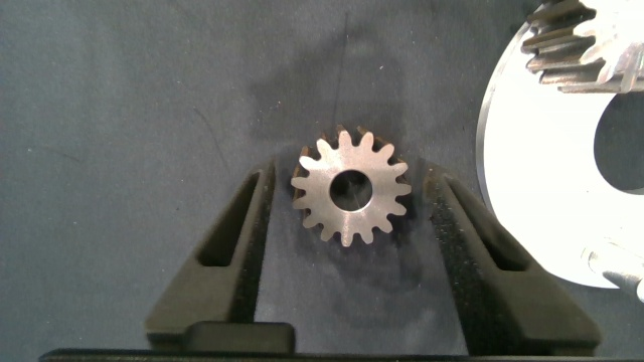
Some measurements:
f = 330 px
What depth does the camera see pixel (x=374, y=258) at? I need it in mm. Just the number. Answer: 148
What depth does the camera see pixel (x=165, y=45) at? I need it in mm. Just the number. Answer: 125
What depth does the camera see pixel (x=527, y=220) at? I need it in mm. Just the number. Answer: 137
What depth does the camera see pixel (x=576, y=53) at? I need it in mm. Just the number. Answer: 101
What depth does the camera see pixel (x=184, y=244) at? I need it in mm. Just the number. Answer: 145
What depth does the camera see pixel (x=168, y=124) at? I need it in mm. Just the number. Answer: 132
